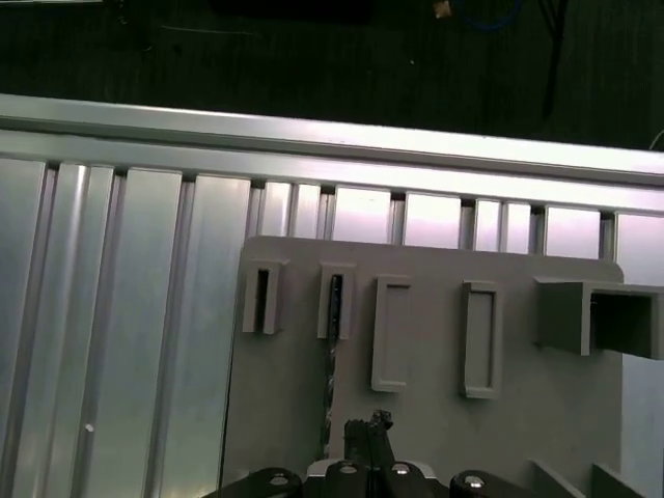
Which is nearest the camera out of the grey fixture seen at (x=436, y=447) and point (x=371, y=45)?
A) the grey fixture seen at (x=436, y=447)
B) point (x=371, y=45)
A
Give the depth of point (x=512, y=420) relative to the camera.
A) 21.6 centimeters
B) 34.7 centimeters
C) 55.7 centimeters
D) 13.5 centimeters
A
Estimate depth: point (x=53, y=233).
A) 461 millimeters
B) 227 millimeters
B
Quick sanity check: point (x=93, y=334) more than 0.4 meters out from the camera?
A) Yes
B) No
B
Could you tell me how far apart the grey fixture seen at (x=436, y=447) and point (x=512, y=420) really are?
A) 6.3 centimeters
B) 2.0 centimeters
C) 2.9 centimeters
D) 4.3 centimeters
D
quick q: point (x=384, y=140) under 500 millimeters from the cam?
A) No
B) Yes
B
